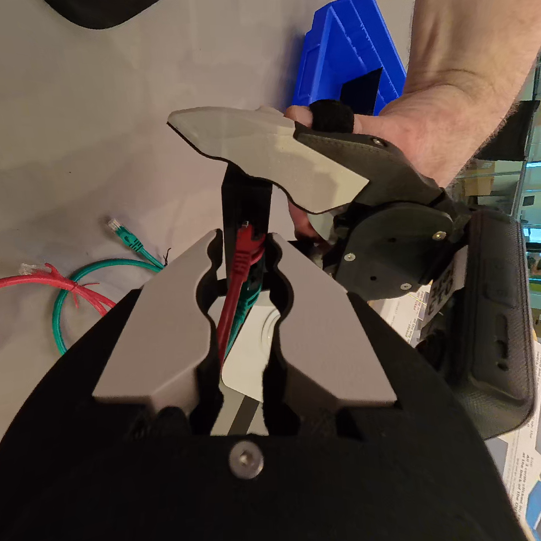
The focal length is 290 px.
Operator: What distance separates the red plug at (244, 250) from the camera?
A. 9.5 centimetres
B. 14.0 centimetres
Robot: B
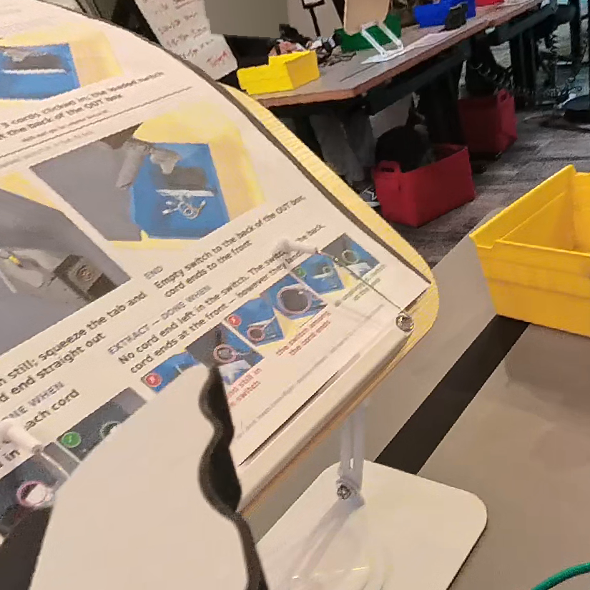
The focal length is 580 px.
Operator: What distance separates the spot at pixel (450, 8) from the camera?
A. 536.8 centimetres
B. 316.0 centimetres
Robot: B
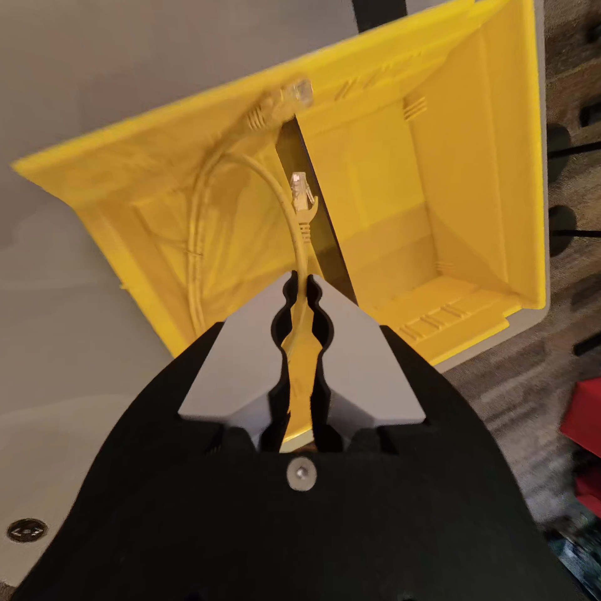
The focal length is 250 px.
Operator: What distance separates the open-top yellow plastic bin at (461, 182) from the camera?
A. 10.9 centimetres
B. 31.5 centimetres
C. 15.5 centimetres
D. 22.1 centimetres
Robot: D
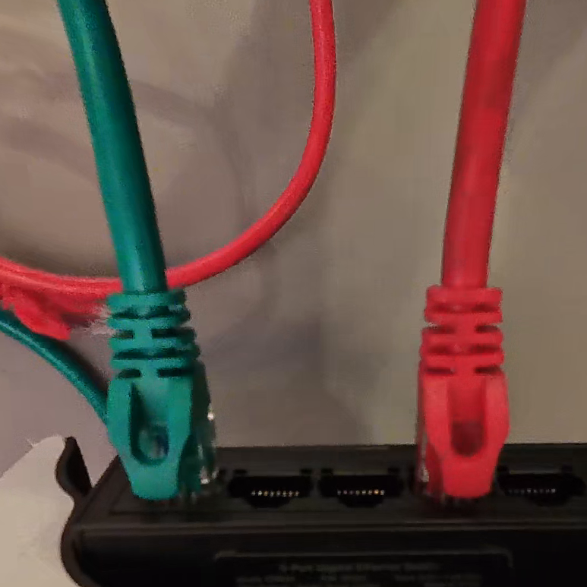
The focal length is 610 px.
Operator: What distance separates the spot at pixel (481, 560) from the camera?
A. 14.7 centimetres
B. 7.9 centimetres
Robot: B
